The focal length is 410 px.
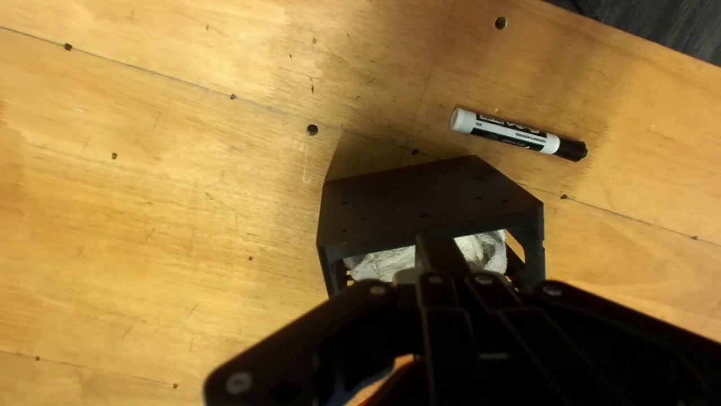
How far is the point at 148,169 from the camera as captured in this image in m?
0.354

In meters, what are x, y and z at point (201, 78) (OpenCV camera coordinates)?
(-0.129, -0.102, 0.331)

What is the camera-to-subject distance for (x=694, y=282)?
41.9 centimetres

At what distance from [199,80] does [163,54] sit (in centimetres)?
3.2

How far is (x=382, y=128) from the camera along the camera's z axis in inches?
13.85

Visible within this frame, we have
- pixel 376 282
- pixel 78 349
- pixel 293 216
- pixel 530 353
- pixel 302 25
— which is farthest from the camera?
pixel 78 349

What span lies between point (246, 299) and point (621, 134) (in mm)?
375

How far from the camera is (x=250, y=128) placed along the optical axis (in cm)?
34.7

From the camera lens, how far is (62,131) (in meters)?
0.340

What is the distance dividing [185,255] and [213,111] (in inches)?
5.38

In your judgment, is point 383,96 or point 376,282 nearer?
point 376,282

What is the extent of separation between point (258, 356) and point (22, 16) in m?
0.364

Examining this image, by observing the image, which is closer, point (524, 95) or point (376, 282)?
point (376, 282)

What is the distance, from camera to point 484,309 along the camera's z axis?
0.112 metres

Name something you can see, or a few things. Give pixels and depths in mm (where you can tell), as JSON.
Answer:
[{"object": "black holder", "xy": [423, 197], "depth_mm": 284}, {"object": "white towel", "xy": [483, 251]}, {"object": "black-and-white marker", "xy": [517, 135], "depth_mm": 341}]

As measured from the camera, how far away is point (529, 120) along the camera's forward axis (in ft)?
1.166

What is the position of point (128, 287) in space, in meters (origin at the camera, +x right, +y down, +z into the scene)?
(-0.220, 0.078, 0.390)

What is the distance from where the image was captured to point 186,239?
37.7 centimetres
